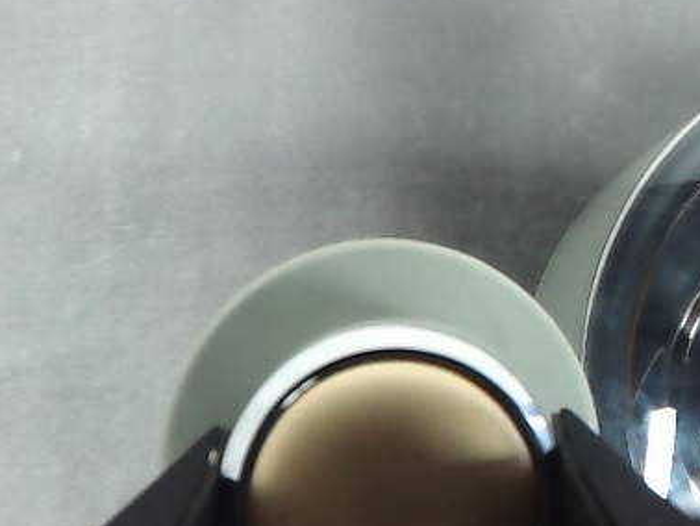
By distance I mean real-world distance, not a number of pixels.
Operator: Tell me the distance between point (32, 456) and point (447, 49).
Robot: around 28.2cm
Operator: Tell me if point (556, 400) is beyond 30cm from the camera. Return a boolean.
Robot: false
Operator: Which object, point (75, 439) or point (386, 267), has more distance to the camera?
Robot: point (75, 439)
